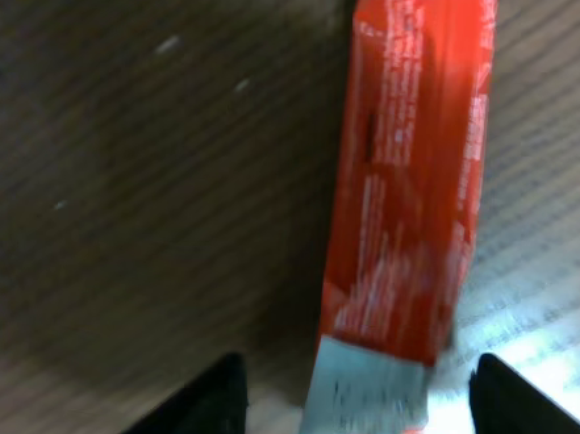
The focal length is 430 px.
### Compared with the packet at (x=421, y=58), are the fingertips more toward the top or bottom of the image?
bottom

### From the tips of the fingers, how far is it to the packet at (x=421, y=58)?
roughly 2.7 in

